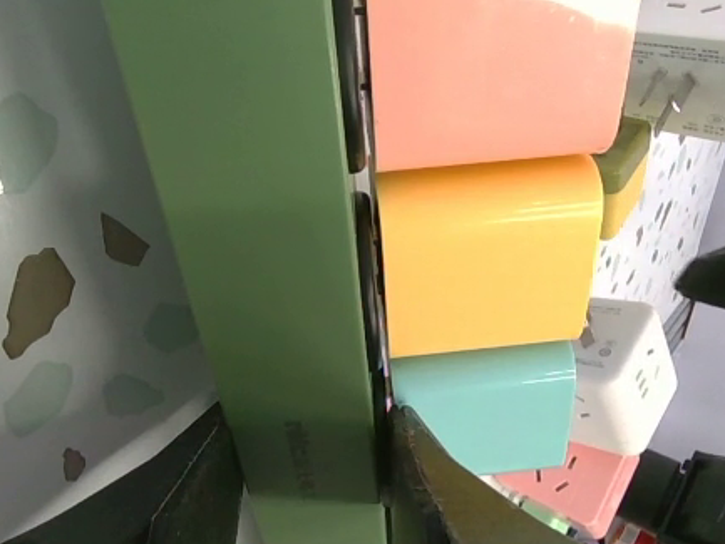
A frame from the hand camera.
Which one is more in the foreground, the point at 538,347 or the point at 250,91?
point at 250,91
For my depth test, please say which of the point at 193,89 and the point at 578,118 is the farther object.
point at 578,118
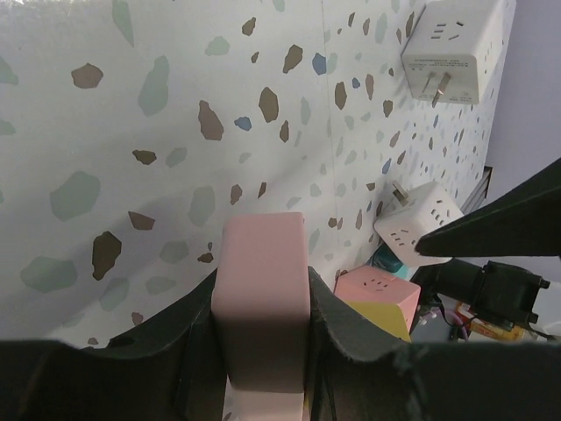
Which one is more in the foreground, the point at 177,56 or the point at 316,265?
point at 177,56
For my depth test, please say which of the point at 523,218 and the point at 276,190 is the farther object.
point at 276,190
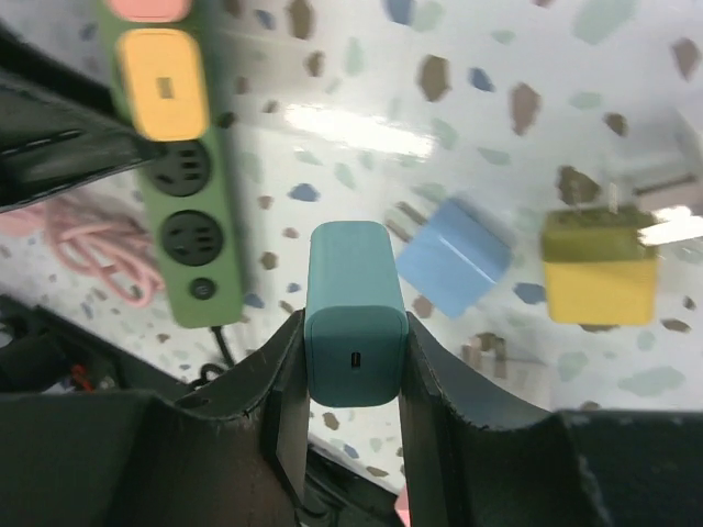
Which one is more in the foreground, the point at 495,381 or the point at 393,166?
point at 393,166
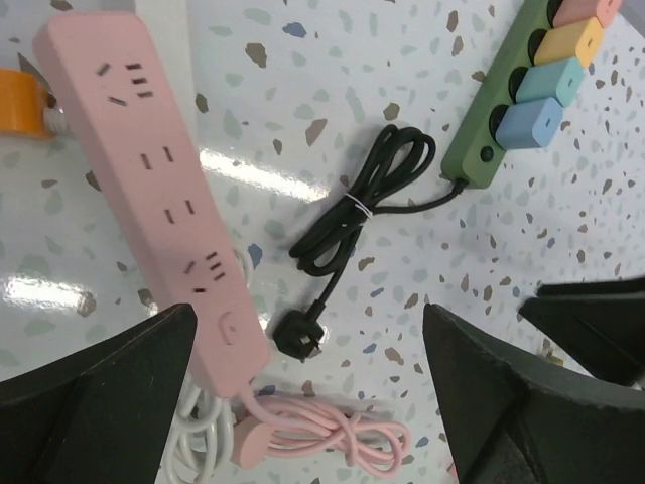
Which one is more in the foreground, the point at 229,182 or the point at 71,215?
point at 71,215
